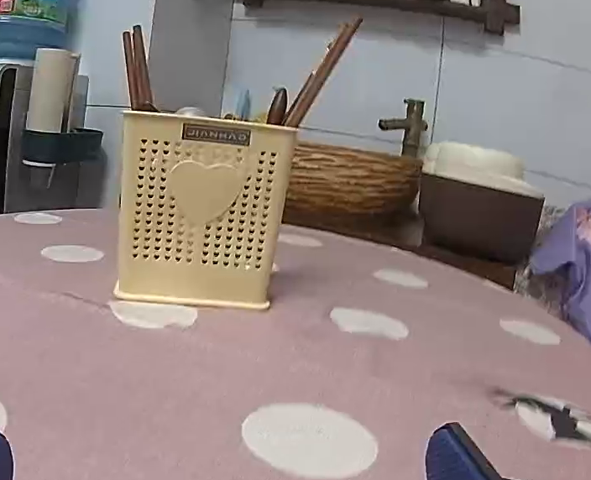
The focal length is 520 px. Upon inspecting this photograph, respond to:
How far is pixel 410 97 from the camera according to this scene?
4.261ft

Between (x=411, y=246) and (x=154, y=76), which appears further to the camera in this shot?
(x=154, y=76)

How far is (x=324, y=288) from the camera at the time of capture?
1.751 feet

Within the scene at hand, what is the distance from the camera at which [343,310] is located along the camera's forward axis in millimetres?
473

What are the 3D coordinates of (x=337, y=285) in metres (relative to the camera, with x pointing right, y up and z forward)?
(0.046, -0.048, 0.550)

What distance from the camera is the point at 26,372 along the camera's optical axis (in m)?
0.262

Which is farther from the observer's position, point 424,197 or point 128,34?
point 424,197

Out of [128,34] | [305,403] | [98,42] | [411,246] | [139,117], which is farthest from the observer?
[98,42]

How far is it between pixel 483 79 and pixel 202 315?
1.120 m

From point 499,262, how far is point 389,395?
622mm

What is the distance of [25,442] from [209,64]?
1.261 m

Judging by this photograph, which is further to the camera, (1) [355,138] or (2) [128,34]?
(1) [355,138]

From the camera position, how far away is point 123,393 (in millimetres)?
262

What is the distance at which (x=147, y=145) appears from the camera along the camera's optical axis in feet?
1.258

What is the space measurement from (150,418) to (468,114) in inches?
48.11

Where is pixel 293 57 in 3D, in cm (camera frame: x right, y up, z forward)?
(0.5, 50.1, 136.1)

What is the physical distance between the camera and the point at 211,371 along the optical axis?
0.310 m

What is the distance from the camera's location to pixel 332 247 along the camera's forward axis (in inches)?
29.13

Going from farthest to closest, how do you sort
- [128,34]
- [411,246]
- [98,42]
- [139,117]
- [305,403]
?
[98,42]
[411,246]
[128,34]
[139,117]
[305,403]

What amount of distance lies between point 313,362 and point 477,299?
315 millimetres

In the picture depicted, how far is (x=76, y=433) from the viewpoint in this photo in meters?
0.217

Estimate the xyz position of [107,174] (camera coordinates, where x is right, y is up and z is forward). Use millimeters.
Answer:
(-422, 153, 1115)

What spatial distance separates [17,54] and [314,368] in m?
0.973
